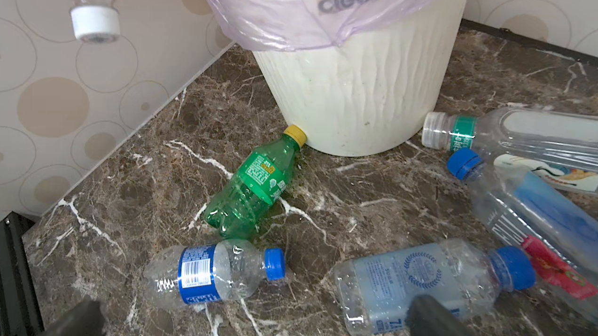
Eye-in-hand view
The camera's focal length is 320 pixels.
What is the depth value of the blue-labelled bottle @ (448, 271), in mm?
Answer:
Roughly 265 millimeters from the viewpoint.
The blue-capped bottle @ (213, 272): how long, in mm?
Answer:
Probably 155 millimeters.
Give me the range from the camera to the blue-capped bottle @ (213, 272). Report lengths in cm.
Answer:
The camera is 33.2 centimeters from the blue-capped bottle @ (213, 272).
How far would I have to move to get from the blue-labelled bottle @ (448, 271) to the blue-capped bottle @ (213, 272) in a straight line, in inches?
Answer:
Approximately 8.6 inches.
